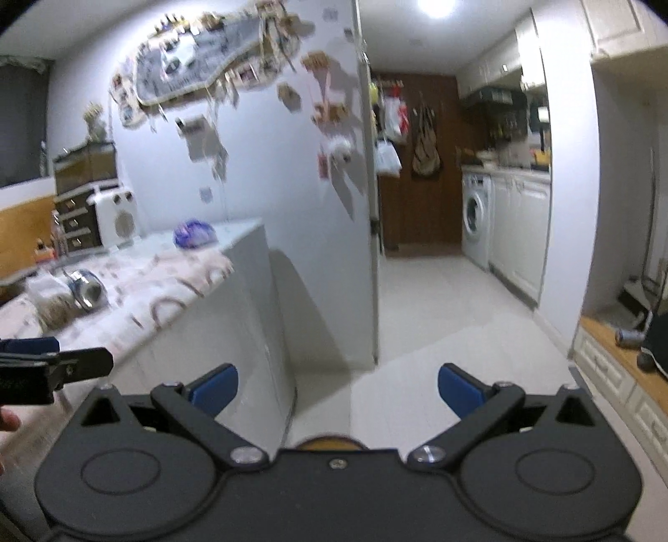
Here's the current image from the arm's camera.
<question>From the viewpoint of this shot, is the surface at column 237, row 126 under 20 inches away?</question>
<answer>no</answer>
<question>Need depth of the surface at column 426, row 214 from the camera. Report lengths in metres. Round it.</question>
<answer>3.21 metres</answer>
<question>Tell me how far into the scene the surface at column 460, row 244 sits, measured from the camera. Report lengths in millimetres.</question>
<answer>3264 millimetres</answer>
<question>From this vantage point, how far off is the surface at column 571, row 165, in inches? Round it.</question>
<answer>46 inches</answer>
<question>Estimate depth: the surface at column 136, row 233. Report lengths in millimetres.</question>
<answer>1066 millimetres</answer>
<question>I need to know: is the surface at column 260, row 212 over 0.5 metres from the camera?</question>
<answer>yes</answer>
